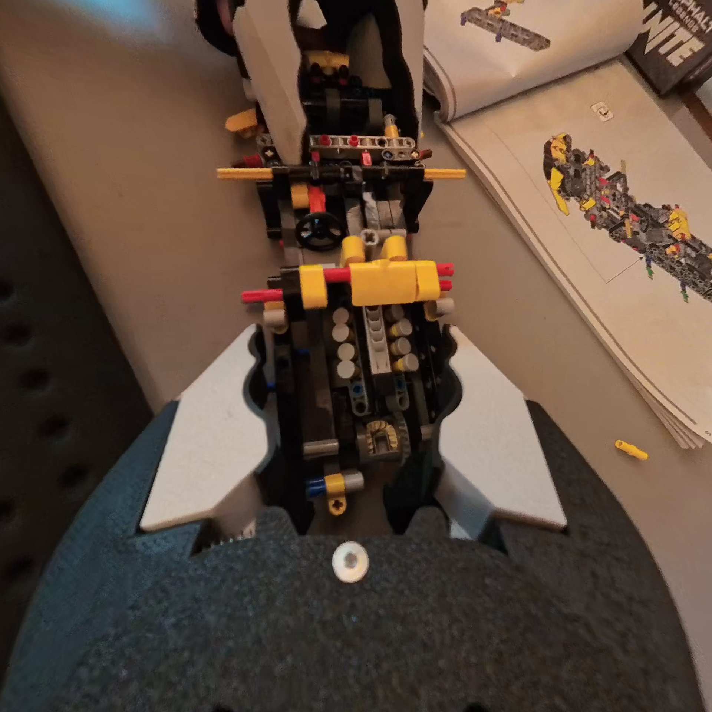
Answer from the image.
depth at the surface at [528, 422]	8.0 cm
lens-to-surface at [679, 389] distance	18.9 cm
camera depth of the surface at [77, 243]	15.7 cm
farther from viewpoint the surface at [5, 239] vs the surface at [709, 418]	the surface at [709, 418]
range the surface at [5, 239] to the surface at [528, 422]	22.1 cm
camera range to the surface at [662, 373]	19.1 cm
